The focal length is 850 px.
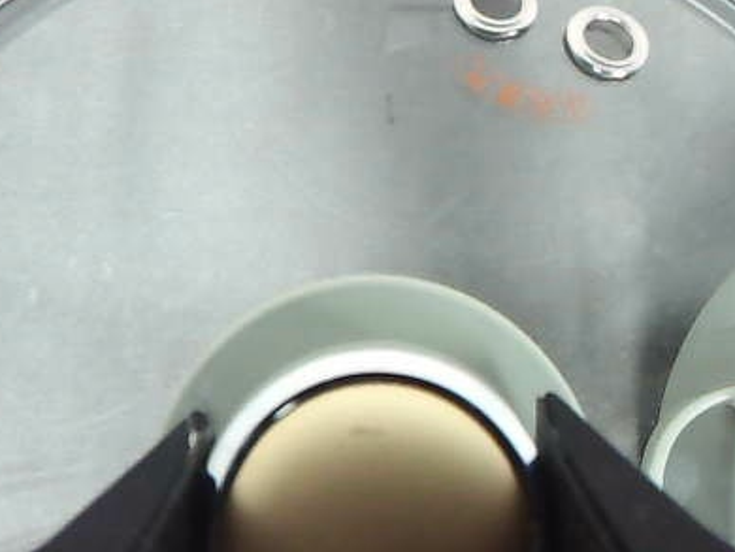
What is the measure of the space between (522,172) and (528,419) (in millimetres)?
313

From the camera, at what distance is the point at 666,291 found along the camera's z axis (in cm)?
41.1

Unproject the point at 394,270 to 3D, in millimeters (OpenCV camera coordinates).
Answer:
(14, -3, 423)

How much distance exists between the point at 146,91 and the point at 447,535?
0.361 m

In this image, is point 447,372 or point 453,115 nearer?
point 447,372

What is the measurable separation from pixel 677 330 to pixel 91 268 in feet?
0.939

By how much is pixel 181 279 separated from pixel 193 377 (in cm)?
30.3

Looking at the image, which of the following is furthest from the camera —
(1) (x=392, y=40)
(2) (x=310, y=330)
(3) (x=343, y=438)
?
(1) (x=392, y=40)

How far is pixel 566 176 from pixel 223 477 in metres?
0.340

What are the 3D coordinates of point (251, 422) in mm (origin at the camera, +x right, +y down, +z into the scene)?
(-14, 18, 107)

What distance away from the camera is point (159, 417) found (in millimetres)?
412

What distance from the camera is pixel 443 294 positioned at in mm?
139

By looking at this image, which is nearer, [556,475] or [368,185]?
[556,475]

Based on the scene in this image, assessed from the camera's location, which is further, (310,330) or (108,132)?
(108,132)

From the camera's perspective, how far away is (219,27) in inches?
16.32

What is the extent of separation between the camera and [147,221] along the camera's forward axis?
1.397ft

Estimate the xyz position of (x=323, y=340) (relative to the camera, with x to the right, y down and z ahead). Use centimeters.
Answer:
(-0.6, 0.9, 12.3)

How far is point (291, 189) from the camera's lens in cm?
42.3

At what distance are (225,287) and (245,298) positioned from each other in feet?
0.038

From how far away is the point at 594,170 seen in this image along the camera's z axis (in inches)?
16.31

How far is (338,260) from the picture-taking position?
421 mm

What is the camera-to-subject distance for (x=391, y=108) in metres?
0.414

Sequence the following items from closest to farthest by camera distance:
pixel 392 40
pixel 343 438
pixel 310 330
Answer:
pixel 343 438 → pixel 310 330 → pixel 392 40
